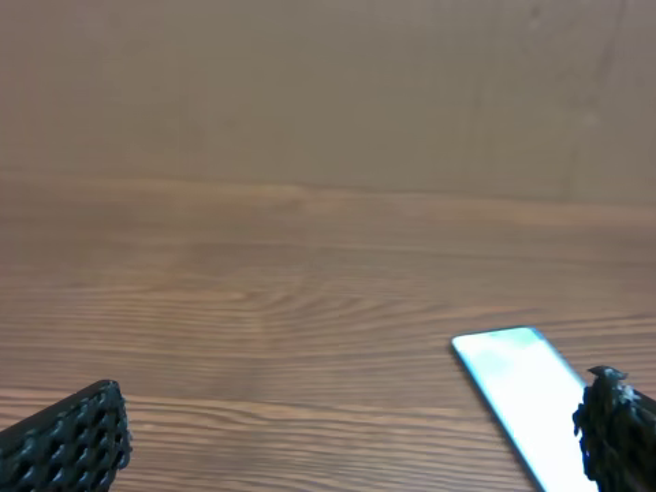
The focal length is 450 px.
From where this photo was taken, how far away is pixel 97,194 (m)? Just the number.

0.578

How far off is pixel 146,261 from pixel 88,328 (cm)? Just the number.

10.2

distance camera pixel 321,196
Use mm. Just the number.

592

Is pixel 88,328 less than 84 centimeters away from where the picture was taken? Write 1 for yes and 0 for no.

1

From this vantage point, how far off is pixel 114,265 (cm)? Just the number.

43.8

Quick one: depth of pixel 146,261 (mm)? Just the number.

447

